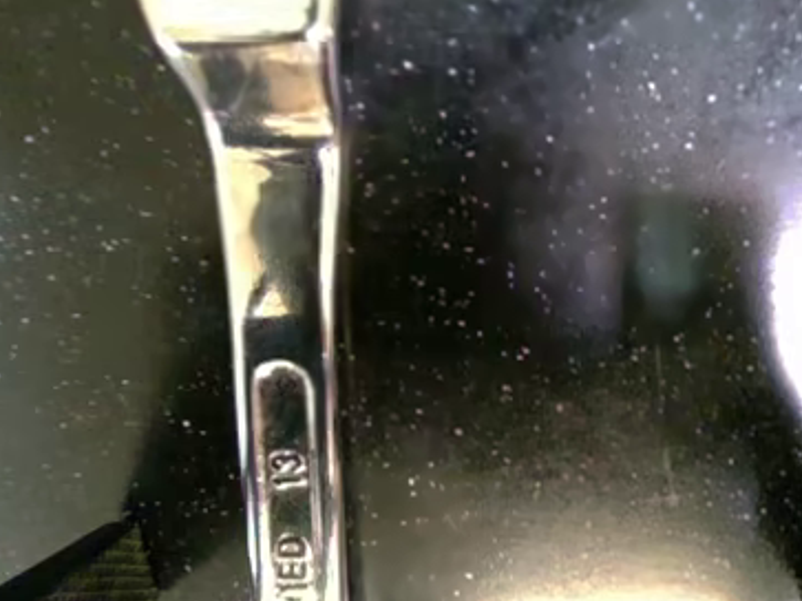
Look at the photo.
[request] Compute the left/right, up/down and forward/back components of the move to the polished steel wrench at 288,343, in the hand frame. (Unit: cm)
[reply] Left by 2.0 centimetres, then up by 3.3 centimetres, then forward by 0.1 centimetres
